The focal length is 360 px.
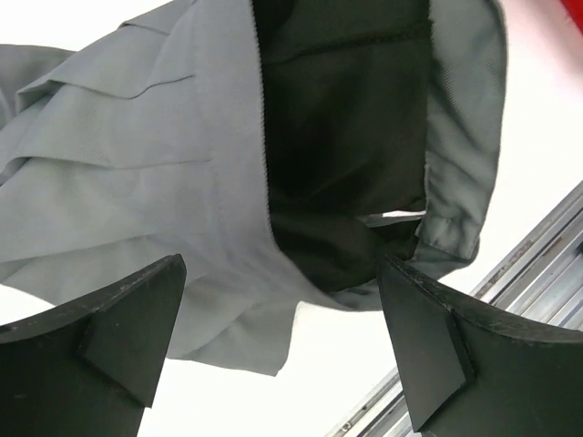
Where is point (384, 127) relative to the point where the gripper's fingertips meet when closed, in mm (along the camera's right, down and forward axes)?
(54, -67, 38)

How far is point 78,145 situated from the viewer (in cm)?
19.4

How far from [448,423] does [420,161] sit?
0.512ft

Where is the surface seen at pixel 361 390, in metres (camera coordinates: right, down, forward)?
(0.063, 0.157, 0.333)

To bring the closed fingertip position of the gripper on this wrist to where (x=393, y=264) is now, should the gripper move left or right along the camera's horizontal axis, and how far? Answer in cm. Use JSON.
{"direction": "right", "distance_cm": 4.2}

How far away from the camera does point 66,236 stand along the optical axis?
0.199 m

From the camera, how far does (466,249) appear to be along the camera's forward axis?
0.234 meters

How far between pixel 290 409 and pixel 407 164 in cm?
24.3

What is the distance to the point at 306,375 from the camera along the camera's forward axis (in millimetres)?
322

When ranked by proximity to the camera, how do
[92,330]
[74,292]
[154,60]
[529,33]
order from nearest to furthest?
[92,330] → [154,60] → [74,292] → [529,33]

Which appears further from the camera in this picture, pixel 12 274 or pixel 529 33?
pixel 529 33

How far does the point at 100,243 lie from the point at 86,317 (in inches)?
5.64

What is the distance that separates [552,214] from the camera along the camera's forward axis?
0.366 meters

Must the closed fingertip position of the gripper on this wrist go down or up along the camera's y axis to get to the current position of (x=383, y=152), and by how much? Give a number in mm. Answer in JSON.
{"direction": "up", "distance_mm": 55}

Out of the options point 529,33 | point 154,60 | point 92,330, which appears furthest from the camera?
point 529,33

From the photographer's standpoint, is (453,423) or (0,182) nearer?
(453,423)

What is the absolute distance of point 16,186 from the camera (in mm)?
191

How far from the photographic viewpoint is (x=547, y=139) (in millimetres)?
360

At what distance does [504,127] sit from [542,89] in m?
0.059

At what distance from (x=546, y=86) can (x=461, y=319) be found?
1.264ft

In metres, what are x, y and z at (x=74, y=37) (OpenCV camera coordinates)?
(-0.171, -0.144, 0.274)

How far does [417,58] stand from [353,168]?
6.2 centimetres

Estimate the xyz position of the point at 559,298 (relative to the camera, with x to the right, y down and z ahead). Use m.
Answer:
(0.280, 0.078, 0.371)

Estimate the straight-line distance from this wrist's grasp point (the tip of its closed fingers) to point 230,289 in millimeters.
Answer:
129

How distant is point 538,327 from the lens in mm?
75

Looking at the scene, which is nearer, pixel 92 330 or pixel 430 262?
pixel 92 330

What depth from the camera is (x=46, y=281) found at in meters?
0.231
